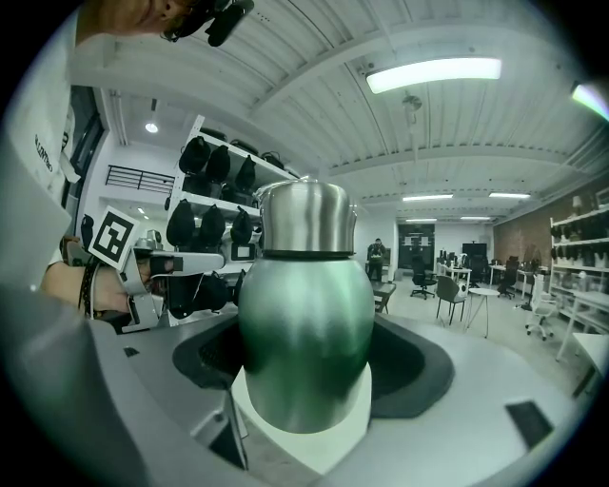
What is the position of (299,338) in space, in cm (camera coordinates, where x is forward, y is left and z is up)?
(5.2, 0.3, -3.8)

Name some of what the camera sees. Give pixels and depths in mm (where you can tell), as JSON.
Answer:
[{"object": "cup", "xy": [304, 324], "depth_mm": 52}, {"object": "lid", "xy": [304, 219]}]

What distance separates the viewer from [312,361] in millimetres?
52

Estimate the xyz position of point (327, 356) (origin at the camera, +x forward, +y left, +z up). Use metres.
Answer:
(0.052, -0.009, -0.048)

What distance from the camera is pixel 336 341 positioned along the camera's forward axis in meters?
0.053

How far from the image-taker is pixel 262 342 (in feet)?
0.182

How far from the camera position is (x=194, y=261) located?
0.532 feet

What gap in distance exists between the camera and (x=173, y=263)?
146 mm

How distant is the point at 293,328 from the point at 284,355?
0.015 metres

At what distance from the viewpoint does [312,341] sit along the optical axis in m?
0.052

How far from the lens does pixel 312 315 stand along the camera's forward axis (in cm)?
5.3

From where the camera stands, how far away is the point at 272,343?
0.176 ft
